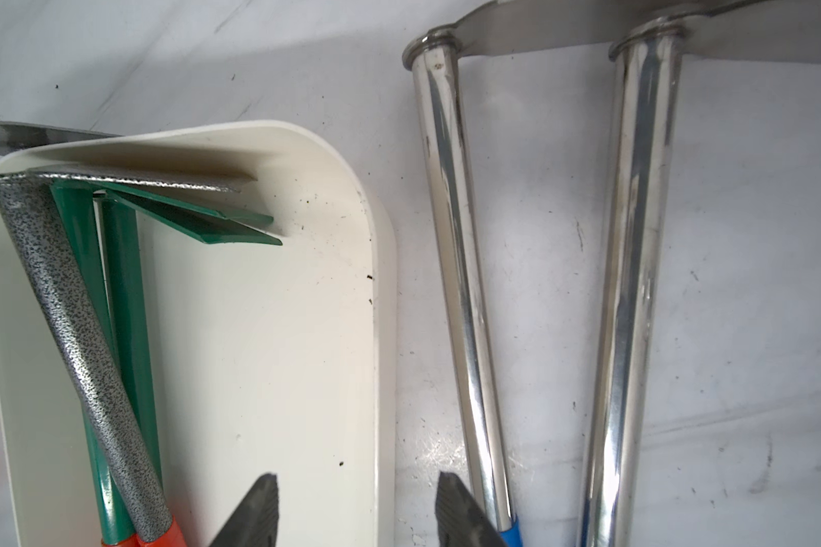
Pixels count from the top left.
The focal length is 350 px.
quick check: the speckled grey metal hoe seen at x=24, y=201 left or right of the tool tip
left
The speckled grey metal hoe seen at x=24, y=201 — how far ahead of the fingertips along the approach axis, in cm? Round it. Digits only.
11
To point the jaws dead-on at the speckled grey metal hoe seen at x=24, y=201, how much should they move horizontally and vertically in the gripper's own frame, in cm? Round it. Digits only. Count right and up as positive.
(-17, 5)
